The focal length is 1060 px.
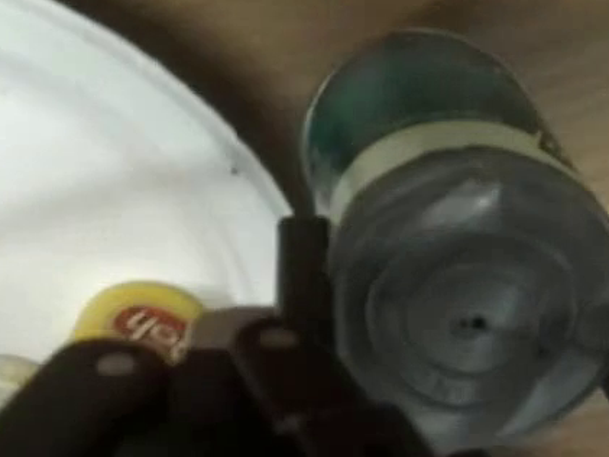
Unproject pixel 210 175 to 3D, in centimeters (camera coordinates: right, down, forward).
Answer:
(-2.0, -1.1, 22.7)

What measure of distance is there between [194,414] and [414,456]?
0.031 metres

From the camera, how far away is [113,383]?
0.377 ft

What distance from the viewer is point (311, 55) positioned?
0.762 feet

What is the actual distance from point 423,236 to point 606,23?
0.109 metres

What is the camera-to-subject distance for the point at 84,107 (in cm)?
23.4

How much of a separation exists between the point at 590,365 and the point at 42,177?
0.471ft

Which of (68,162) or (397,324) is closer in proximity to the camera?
(397,324)

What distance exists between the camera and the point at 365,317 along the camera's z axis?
0.147 metres

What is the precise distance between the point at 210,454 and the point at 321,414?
0.019 metres

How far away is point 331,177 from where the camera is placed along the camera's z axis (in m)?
0.181

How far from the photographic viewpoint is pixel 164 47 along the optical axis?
231 mm

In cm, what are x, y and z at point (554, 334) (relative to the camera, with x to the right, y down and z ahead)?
(3.4, 1.4, 14.9)

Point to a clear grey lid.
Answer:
(485, 288)

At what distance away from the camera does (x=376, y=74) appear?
0.183 m

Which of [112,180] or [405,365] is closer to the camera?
[405,365]

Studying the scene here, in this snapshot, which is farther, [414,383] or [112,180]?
[112,180]

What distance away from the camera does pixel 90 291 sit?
0.268 meters
